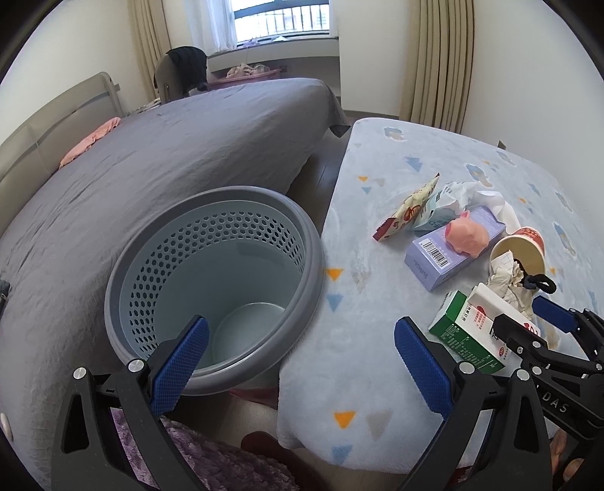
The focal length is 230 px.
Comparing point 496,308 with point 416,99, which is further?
point 416,99

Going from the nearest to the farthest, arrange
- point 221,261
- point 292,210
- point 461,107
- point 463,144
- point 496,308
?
point 496,308 < point 292,210 < point 221,261 < point 463,144 < point 461,107

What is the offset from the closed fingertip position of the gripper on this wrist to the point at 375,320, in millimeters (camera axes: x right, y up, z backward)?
(63, -23, -58)

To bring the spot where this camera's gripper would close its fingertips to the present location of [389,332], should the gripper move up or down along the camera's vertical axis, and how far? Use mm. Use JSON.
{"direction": "down", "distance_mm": 33}

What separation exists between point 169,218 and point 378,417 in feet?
1.142

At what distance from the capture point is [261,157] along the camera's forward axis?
21.81 inches

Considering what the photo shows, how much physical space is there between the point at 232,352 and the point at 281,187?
489 millimetres

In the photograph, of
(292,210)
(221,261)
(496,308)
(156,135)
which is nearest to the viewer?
(496,308)

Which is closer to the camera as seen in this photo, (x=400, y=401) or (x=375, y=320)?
(x=400, y=401)

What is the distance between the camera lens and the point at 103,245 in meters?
0.258

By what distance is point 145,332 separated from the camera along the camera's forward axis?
23.8 cm

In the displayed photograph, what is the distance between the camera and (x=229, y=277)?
16.17 inches

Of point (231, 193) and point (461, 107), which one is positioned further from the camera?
point (461, 107)

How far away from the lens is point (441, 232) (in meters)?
0.207

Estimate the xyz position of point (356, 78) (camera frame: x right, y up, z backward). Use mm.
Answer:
(441, 1442, -1476)

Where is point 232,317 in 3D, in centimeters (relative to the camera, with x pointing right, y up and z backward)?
(-14.5, -13.2, -44.9)

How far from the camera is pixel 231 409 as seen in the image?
50.3 centimetres

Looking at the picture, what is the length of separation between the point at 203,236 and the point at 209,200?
0.211ft

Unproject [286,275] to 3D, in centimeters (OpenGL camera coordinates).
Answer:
(-2.6, -3.6, -36.9)

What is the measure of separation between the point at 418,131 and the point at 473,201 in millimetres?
344

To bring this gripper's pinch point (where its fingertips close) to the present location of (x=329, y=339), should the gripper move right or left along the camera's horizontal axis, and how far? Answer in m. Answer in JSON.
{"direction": "right", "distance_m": 0.022}

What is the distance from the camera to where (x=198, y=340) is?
9.6 cm

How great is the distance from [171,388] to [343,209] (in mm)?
262

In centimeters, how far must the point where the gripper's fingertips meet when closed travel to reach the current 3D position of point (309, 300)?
5.8

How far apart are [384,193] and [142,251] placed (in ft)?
1.157

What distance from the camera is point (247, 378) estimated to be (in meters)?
0.155

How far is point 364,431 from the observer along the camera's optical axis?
0.426ft
